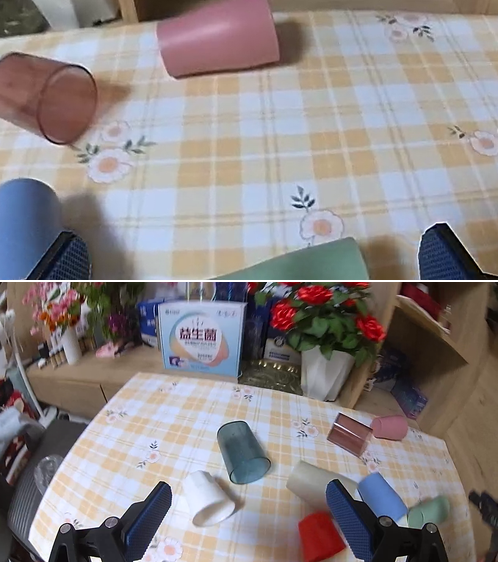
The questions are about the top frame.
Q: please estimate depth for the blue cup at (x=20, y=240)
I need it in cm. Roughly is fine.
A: 24 cm, roughly.
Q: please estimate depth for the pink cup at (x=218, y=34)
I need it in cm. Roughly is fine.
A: 40 cm, roughly.
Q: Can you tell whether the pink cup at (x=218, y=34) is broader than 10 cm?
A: no
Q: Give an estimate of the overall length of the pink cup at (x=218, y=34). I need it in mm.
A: It measures roughly 106 mm.
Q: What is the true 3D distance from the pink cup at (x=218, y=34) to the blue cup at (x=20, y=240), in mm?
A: It's about 242 mm.
